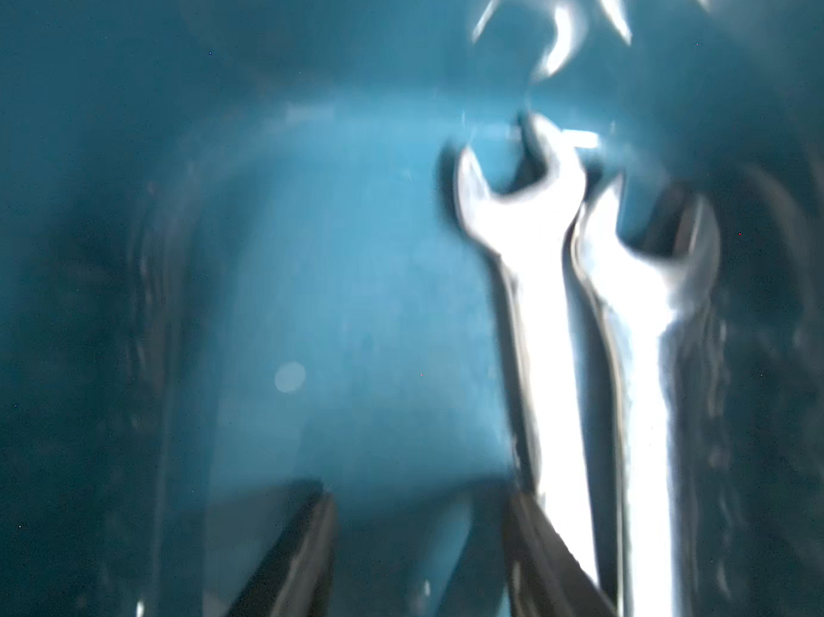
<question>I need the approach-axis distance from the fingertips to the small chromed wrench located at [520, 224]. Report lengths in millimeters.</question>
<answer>Roughly 28 millimeters ahead of the tips.</answer>
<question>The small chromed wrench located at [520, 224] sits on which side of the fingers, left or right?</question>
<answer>Right, that's it.</answer>
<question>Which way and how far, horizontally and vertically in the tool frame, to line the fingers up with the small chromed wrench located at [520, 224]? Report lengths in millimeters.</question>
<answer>You'd move 23 millimeters to the right and 57 millimeters up.</answer>
